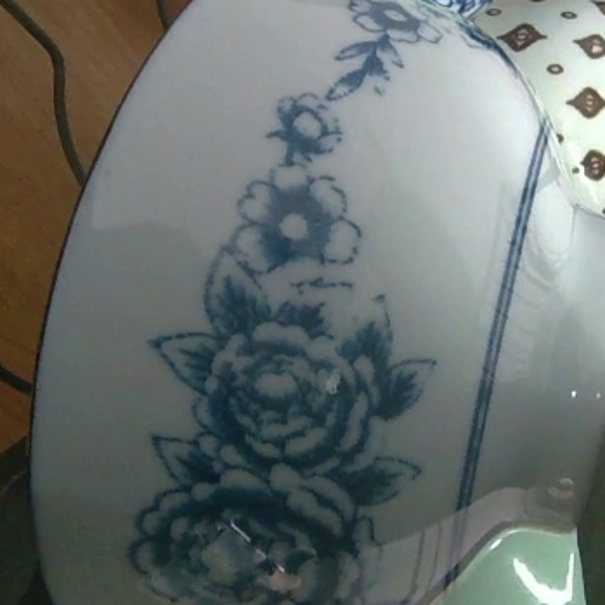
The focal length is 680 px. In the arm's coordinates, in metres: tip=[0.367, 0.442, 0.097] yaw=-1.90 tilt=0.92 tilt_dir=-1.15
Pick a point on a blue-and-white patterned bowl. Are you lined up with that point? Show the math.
Blue-and-white patterned bowl: at (337, 321)
Where the gripper would land if it went straight down: (334, 444)
Gap right in the picture ~ -0.021 m
Gap up in the picture ~ 0.019 m
Picture right, in the arm's axes = (cos(yaw), sin(yaw)) = (cos(-1.90), sin(-1.90)) = (-0.323, -0.946)
Picture up, in the arm's axes = (-sin(yaw), cos(yaw)) = (0.946, -0.323)
Move = gap right * picture right + gap up * picture up = -0.021 * (-0.323, -0.946) + 0.019 * (0.946, -0.323) = (0.025, 0.014) m
New position = tip + move = (0.367, 0.442) + (0.025, 0.014) = (0.392, 0.456) m
Length of the move = sqrt(0.025**2 + 0.014**2) = 0.029 m
Lined up (within 0.02 m)? 0.029 >= 0.02, so no
